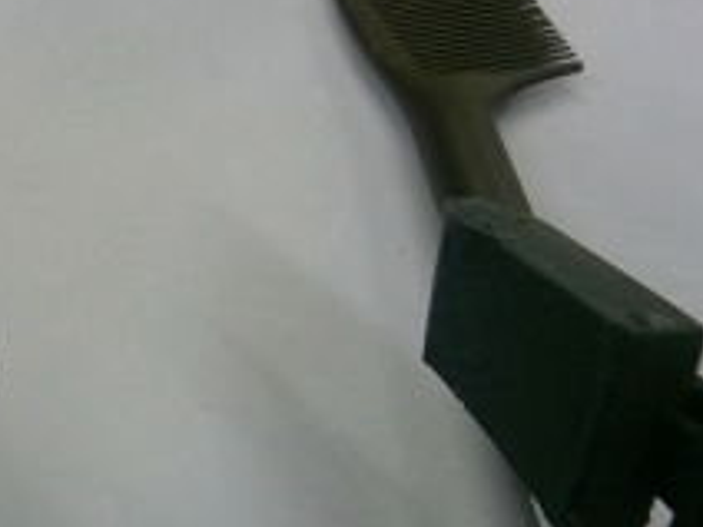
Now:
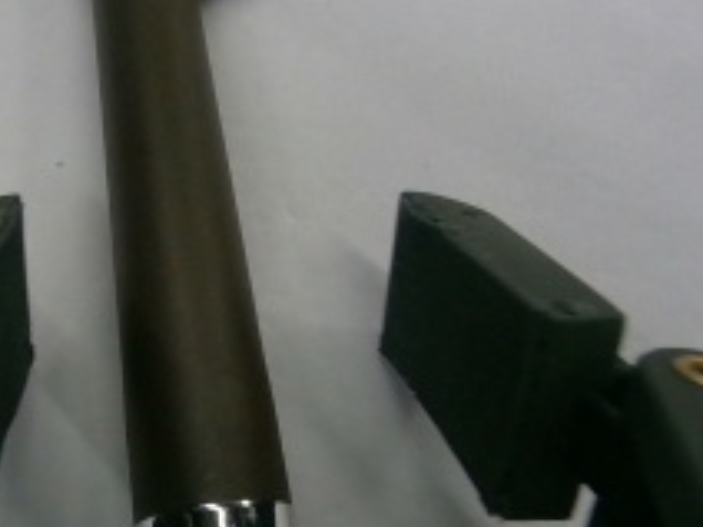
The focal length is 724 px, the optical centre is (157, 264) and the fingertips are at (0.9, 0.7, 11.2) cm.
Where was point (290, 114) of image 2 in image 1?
[574, 207]
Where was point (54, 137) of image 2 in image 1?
[392, 231]
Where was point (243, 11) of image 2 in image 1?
[523, 131]
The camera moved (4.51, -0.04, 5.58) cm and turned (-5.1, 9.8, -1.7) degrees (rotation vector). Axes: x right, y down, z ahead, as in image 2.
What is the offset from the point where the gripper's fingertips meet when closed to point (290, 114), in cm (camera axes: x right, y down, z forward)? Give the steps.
Same point in image 1: (574, 207)
Lens distortion: small
Corrected for the turn = (574, 207) rotated by (5.1, -9.8, 1.7) degrees = (428, 158)
Parallax in x = 428 - 290 = 138 px
Pixels from centre = 428 - 157 = 271 px
Depth = (focal length · move right - pixels from centre · move ahead) / parallax = (724 · 4.51 - 271 · 5.58) / 138 = (3265.24 - 1512.18) / 138 = 1753.06 / 138 = 12.7 cm
Right of the camera = (x - centre x) · depth / focal length = (290 - 157) · 12.7 / 724 = 2.3 cm
Down from the camera = (y - centre y) · depth / focal length = (114 - 264) · 12.7 / 724 = -2.6 cm
Offset = (right, down, depth) - fingertips = (2.3, -2.6, 12.7) - (0.9, 0.7, 11.2) = (1.4, -3.3, 1.5) cm
If I closed now, would that point be between the fingertips? no
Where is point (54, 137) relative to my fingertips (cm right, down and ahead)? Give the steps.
Same point in image 1: (392, 231)
Lens distortion: small
Corrected for the turn = (392, 231) rotated by (5.1, -9.8, 1.7) degrees = (264, 173)
Parallax in x = 264 - 54 = 210 px
Pixels from centre = 264 - 157 = 107 px
Depth = (focal length · move right - pixels from centre · move ahead) / parallax = (724 · 4.51 - 107 · 5.58) / 210 = (3265.24 - 597.06) / 210 = 2668.18 / 210 = 12.7 cm
Right of the camera = (x - centre x) · depth / focal length = (54 - 157) · 12.7 / 724 = -1.8 cm
Down from the camera = (y - centre y) · depth / focal length = (137 - 264) · 12.7 / 724 = -2.2 cm
Offset = (right, down, depth) - fingertips = (-1.8, -2.2, 12.7) - (0.9, 0.7, 11.2) = (-2.7, -2.9, 1.5) cm
If I closed now, would that point be between the fingertips? no
